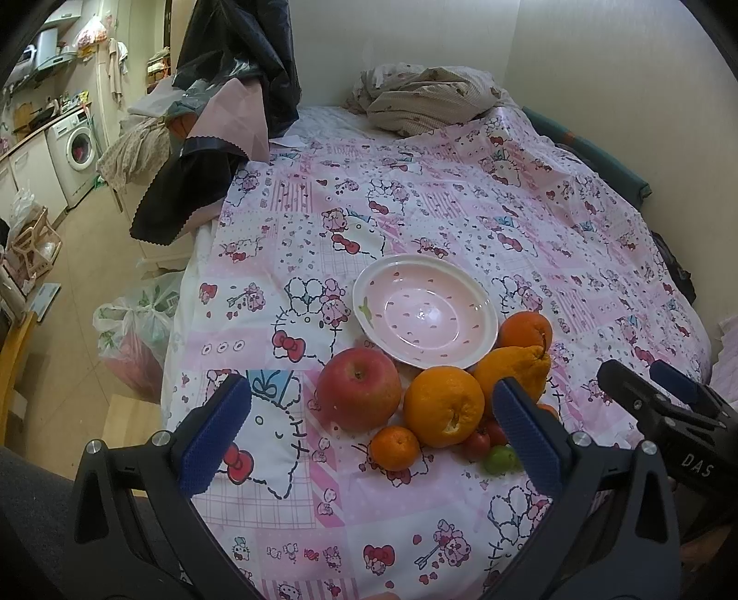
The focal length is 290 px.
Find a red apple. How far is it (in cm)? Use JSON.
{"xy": [359, 389], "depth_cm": 23.5}
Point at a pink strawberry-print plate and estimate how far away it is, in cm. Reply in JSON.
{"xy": [369, 296], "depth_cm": 38.0}
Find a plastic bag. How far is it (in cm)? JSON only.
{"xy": [134, 323], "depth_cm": 54.7}
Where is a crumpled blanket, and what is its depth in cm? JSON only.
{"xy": [425, 99], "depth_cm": 80.3}
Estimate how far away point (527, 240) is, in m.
0.533
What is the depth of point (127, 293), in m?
0.598
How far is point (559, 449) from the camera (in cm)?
5.9
